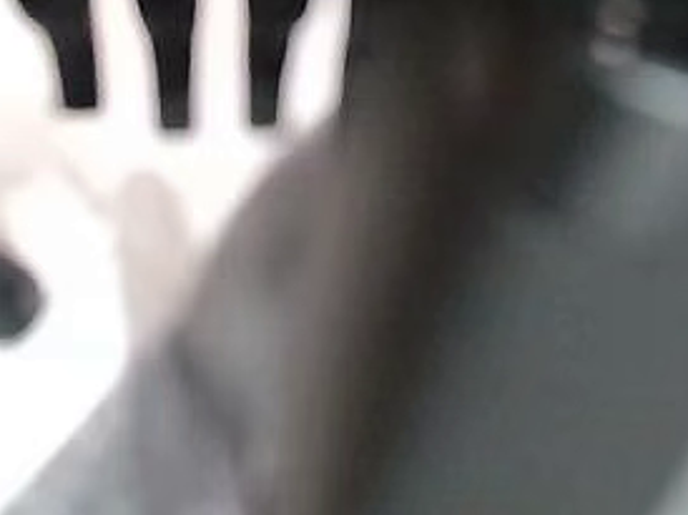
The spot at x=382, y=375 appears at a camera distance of 62 millimetres.
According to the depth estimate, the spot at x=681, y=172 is 45 millimetres from the camera.
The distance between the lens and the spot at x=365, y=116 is 67 millimetres.
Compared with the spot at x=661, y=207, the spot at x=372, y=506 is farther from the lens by 37 millimetres.
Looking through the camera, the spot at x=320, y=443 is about 82 millimetres away.
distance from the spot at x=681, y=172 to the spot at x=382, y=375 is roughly 27 millimetres
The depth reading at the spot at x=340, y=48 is 74 millimetres.
